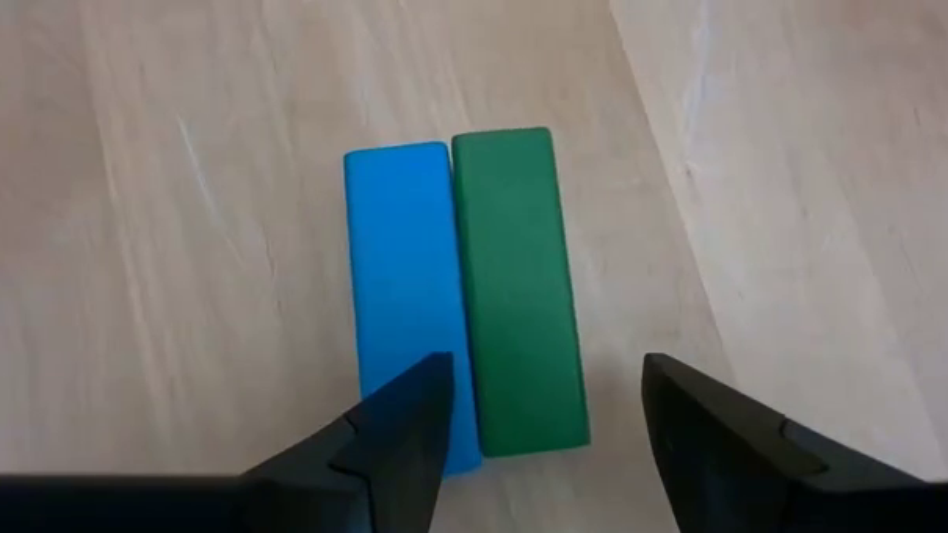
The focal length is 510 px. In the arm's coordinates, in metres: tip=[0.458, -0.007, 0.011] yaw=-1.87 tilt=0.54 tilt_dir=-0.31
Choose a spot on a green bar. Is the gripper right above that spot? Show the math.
Green bar: at (521, 290)
Where the gripper would land: (549, 370)
Error right in the picture ≈ -0.006 m
Error up in the picture ≈ 0.017 m
Picture right, in the arm's axes = (cos(yaw), sin(yaw)) = (cos(-1.87), sin(-1.87)) = (-0.295, -0.956)
Picture up, in the arm's axes = (-sin(yaw), cos(yaw)) = (0.956, -0.295)
Move = error right * picture right + error up * picture up = -0.006 * (-0.295, -0.956) + 0.017 * (0.956, -0.295) = (0.018, 0.001) m
New position = tip + move = (0.458, -0.007) + (0.018, 0.001) = (0.476, -0.006) m
Length of the move = sqrt(0.018^2 + 0.001^2) = 0.018 m
Lined up (within 0.02 m)? 0.018 < 0.02, so yes
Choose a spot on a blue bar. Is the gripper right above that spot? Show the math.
Blue bar: at (406, 298)
Where the gripper would land: (549, 370)
Error right in the picture ≈ -0.030 m
Error up in the picture ≈ 0.015 m
Picture right, in the arm's axes = (cos(yaw), sin(yaw)) = (cos(-1.87), sin(-1.87)) = (-0.295, -0.956)
Picture up, in the arm's axes = (-sin(yaw), cos(yaw)) = (0.956, -0.295)
Move = error right * picture right + error up * picture up = -0.030 * (-0.295, -0.956) + 0.015 * (0.956, -0.295) = (0.023, 0.024) m
New position = tip + move = (0.458, -0.007) + (0.023, 0.024) = (0.481, 0.017) m
Length of the move = sqrt(0.023^2 + 0.024^2) = 0.033 m
Lined up (within 0.02 m)? 0.033 >= 0.02, so no
